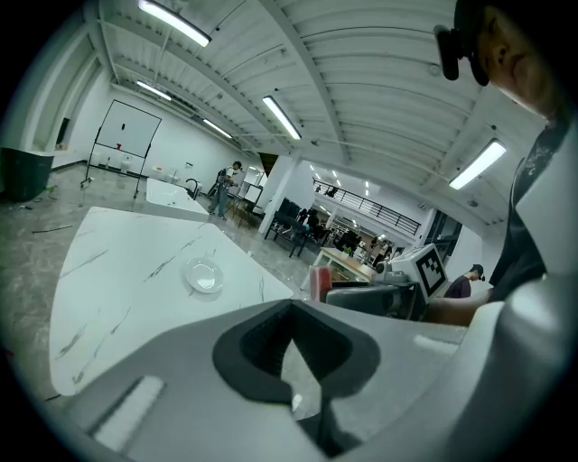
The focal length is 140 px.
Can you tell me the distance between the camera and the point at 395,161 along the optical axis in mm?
2215

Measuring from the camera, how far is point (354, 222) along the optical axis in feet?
17.120

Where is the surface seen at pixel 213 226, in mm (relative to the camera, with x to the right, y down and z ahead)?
(-514, -27, 835)

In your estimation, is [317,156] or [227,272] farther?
[317,156]

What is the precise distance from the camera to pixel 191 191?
1.943 metres

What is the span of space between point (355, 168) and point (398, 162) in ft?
3.383

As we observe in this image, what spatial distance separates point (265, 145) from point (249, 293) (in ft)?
17.080

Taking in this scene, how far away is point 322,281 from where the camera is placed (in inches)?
6.18

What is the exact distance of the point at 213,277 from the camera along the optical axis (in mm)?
409

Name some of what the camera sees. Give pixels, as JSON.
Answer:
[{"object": "stand", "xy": [129, 135]}]

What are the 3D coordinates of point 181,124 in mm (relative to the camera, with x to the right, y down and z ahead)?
(-3664, -3581, 3088)

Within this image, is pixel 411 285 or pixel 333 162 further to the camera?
pixel 333 162

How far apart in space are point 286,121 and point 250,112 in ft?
3.699

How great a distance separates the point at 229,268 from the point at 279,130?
4002mm

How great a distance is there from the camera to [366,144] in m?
2.272

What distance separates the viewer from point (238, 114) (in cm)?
301.5

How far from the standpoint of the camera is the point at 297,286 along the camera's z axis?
2.144 metres

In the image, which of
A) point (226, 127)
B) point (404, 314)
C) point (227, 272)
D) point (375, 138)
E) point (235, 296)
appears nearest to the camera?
point (404, 314)
